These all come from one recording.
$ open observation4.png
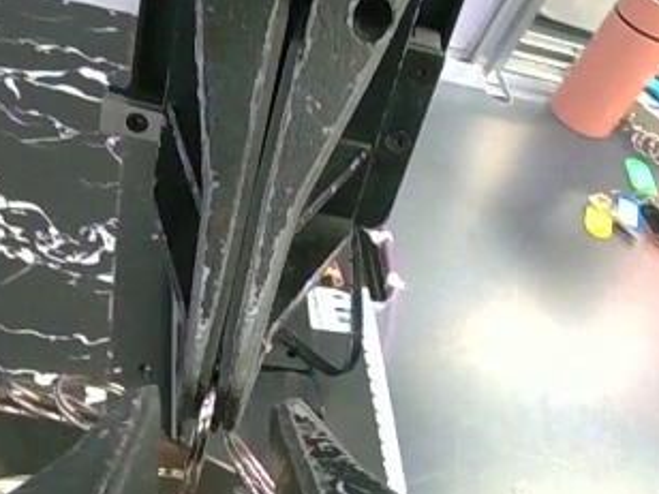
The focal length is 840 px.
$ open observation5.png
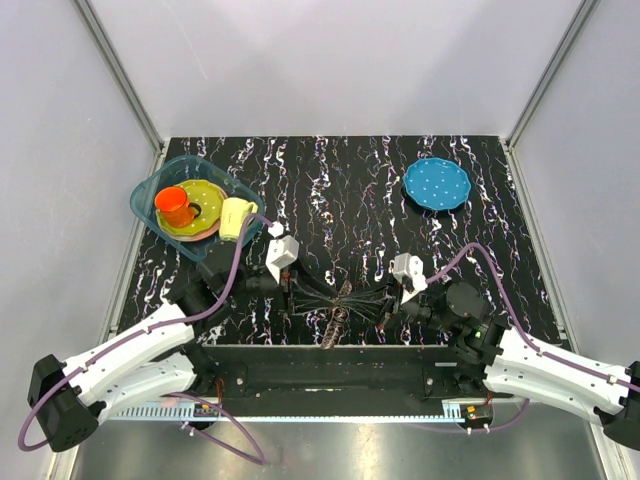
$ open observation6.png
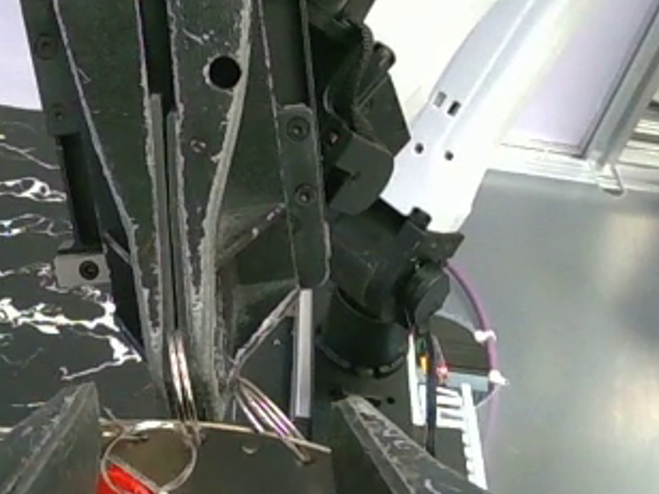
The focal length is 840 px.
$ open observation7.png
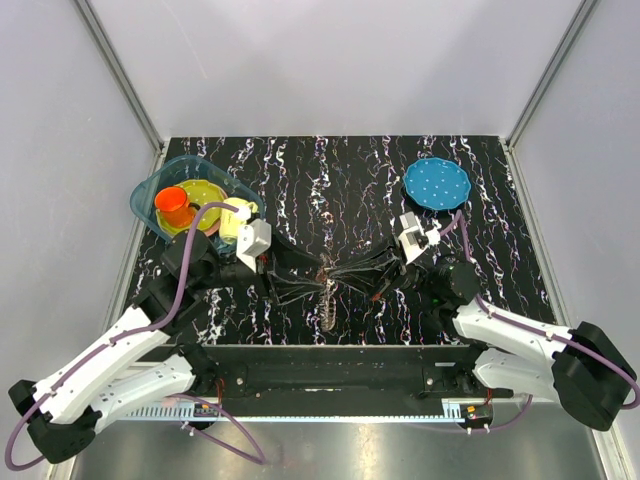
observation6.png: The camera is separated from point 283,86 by 22.4 cm.
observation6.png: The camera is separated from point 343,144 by 34.1 cm.
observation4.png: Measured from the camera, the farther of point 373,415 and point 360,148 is point 373,415.
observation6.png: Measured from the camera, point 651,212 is 83.0 cm away.
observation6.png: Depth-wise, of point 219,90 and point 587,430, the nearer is point 219,90.
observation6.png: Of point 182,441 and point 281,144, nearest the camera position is point 182,441.
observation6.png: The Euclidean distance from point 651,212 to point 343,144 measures 57.2 cm.
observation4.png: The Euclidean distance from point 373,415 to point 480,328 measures 12.5 cm.
